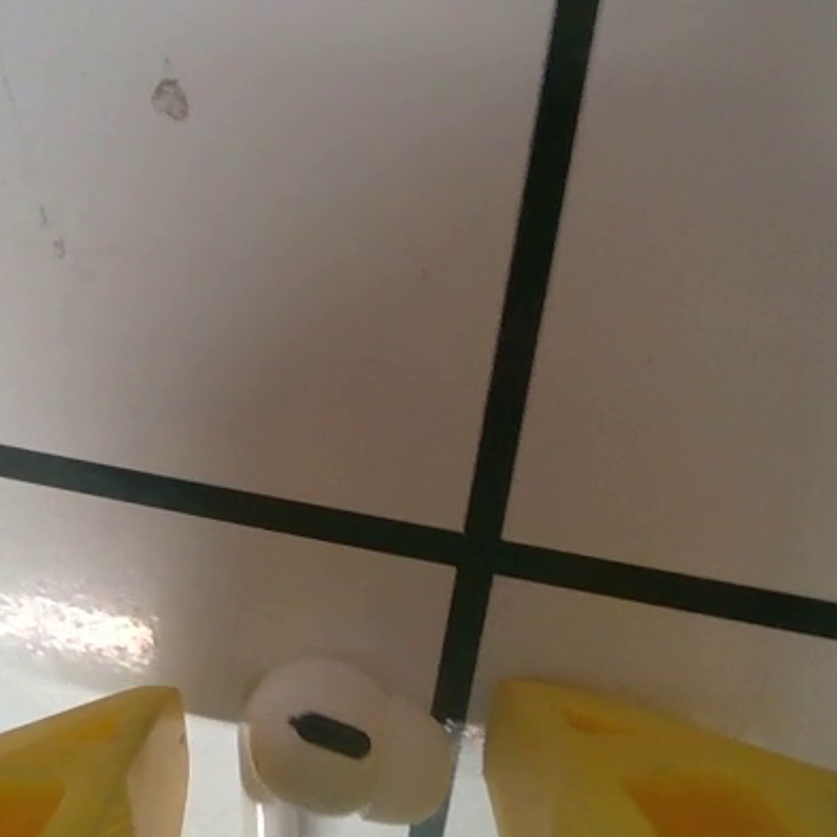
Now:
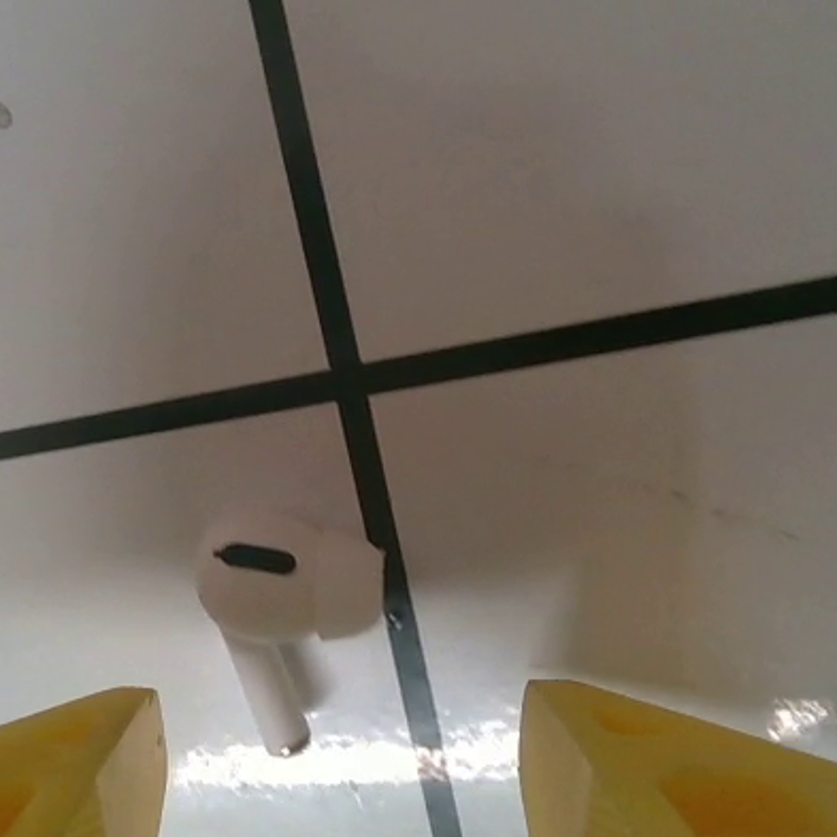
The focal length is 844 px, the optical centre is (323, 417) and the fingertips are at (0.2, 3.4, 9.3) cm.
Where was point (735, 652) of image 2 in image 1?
out of view
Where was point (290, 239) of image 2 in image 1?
[476, 384]
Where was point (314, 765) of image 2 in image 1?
out of view
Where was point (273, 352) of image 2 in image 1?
[404, 491]
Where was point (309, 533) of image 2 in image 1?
[376, 695]
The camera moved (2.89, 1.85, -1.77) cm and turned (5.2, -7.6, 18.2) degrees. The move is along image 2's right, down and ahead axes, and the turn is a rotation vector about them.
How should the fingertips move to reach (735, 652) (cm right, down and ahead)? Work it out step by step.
Same point in image 1: out of view, so can't triangulate
Depth by eye ~ 9.5 cm
Right of the camera = (x - centre x) * depth / focal length = (735 - 323) * 9.5 / 844 = 4.6 cm
Down from the camera = (y - centre y) * depth / focal length = (652 - 417) * 9.5 / 844 = 2.6 cm
Offset = (right, down, depth) - fingertips = (4.6, 2.6, 9.5) - (0.2, 3.4, 9.3) = (4.4, -0.8, 0.2) cm
Between the fingers? maybe
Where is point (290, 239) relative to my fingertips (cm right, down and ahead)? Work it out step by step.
Same point in image 1: (476, 384)
Lens distortion: small
With the camera's turn undone = (476, 384) rotated by (-5.2, 7.6, -18.2) degrees = (586, 394)
Disparity in x = 586 - 290 = 296 px
Pixels from centre = 586 - 323 = 263 px
Depth = (focal length * move right - pixels from centre * move ahead) / disparity = (844 * 2.89 - 263 * (-1.77)) / 296 = (2439.16 - (-465.51)) / 296 = 2904.67 / 296 = 9.8 cm
Right of the camera = (x - centre x) * depth / focal length = (290 - 323) * 9.8 / 844 = -0.4 cm
Down from the camera = (y - centre y) * depth / focal length = (239 - 417) * 9.8 / 844 = -2.1 cm
Offset = (right, down, depth) - fingertips = (-0.4, -2.1, 9.8) - (0.2, 3.4, 9.3) = (-0.6, -5.5, 0.5) cm
Between the fingers? no
